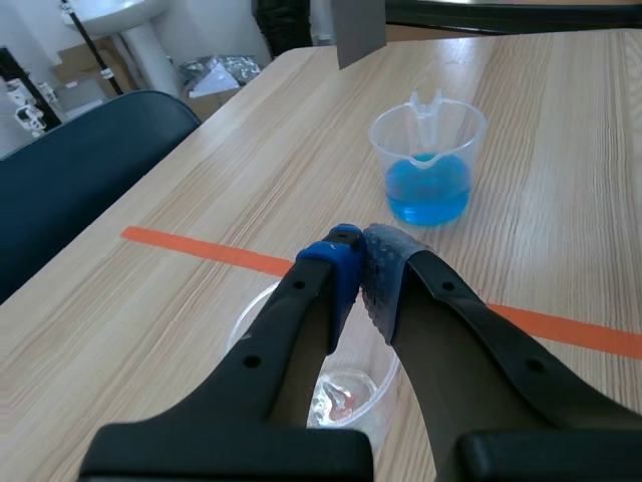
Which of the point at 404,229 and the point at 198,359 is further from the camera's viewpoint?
the point at 404,229

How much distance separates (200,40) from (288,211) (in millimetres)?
2112

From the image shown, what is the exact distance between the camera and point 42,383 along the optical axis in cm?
33.3

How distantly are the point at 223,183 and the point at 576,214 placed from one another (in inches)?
15.02

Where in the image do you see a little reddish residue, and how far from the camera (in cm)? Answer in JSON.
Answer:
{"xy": [339, 401], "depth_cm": 26.6}

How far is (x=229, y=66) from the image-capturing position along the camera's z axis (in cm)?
211.4

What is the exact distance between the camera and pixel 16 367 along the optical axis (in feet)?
1.16

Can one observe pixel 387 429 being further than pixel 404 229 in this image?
No

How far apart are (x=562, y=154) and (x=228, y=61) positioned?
209.3cm

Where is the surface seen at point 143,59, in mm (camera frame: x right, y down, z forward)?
(-928, -969, 2009)

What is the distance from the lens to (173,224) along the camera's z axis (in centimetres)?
45.4

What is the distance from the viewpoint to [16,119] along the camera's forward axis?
4.612 ft

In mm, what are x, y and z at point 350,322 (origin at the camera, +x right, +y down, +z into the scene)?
(20, 58, 307)

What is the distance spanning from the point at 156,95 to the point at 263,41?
1869 mm

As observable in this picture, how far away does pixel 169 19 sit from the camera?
6.651 feet

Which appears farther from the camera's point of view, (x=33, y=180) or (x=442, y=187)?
(x=33, y=180)

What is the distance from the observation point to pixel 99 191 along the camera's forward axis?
55.9 centimetres

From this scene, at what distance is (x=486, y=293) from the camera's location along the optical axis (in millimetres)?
302
